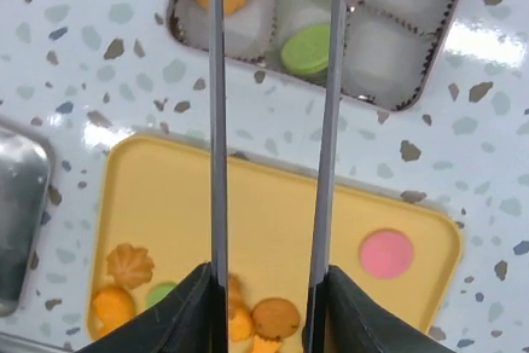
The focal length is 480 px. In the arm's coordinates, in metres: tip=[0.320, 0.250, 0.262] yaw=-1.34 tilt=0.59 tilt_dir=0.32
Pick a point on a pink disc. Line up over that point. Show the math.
Pink disc: pixel (387, 253)
Going straight down, the gripper lands at: (292, 154)
Offset right in the picture ≈ 0.081 m
Offset up in the picture ≈ -0.084 m
Picture right, in the arm's axes = (cos(yaw), sin(yaw)) = (cos(-1.34), sin(-1.34)) = (0.229, -0.973)
Picture up, in the arm's axes = (-sin(yaw), cos(yaw)) = (0.973, 0.229)
Move = offset right × picture right + offset up × picture up = 0.081 × (0.229, -0.973) + (-0.084) × (0.973, 0.229) = (-0.063, -0.098) m
New position = tip + move = (0.320, 0.250) + (-0.063, -0.098) = (0.257, 0.152) m
Length of the move = √((-0.063)² + (-0.098)²) = 0.117 m
Lined up already (within 0.02 m)? 0.117 ≥ 0.02, so no
